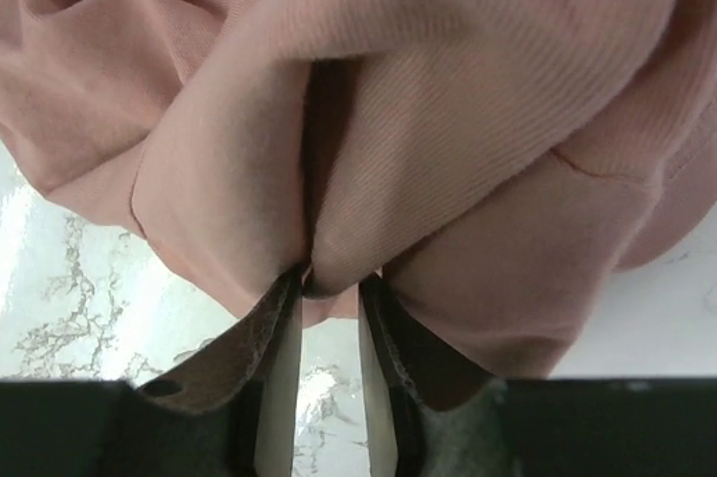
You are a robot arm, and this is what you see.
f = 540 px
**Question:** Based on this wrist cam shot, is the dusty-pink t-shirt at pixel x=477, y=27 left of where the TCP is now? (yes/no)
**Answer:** no

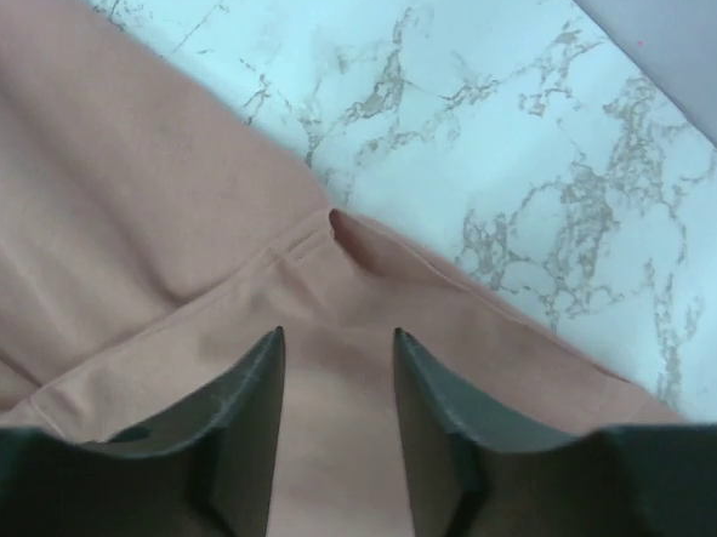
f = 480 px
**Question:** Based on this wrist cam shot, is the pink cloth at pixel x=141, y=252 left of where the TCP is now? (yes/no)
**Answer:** yes

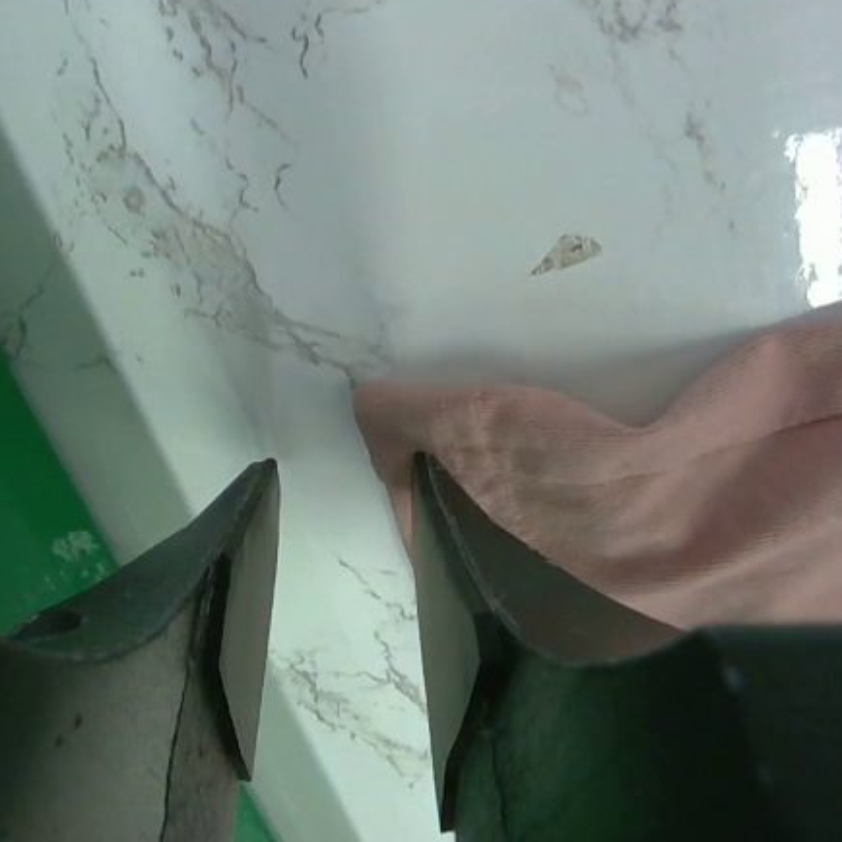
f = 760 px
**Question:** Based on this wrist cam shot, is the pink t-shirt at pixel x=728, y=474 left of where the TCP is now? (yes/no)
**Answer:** no

